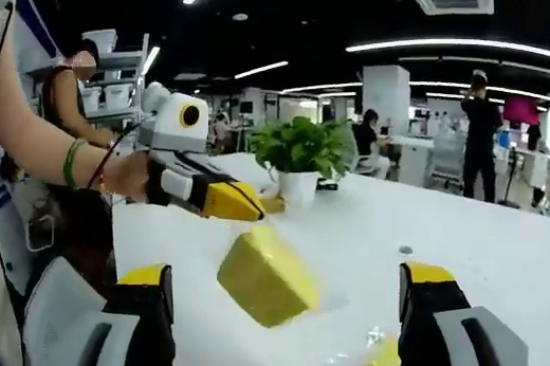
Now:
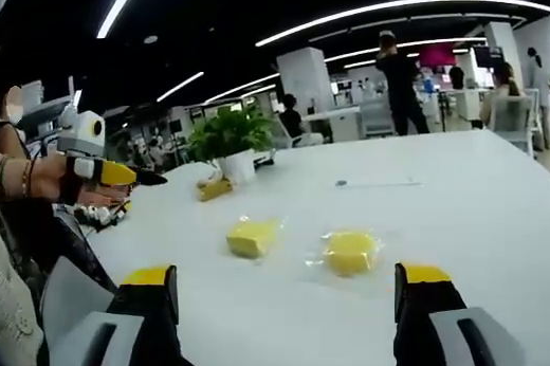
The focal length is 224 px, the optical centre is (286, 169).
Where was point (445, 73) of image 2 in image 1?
[523, 130]
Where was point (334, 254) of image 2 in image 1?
[372, 364]
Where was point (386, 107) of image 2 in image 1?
[460, 152]
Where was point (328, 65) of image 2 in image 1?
[411, 88]
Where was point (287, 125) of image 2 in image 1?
[358, 139]
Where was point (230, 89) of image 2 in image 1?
[309, 85]
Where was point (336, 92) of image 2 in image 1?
[413, 118]
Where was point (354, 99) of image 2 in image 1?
[429, 131]
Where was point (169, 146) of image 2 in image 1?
[236, 124]
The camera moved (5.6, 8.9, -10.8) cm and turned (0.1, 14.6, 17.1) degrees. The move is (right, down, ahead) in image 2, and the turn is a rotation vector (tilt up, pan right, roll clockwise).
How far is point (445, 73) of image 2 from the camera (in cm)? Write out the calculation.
Same point in image 1: (523, 130)
Lens distortion: too large to triangulate
Estimated depth ≈ 252.9 cm
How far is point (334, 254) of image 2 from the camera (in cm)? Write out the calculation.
Same point in image 1: (372, 364)
Lens distortion: too large to triangulate
Estimated depth ≈ 32.0 cm
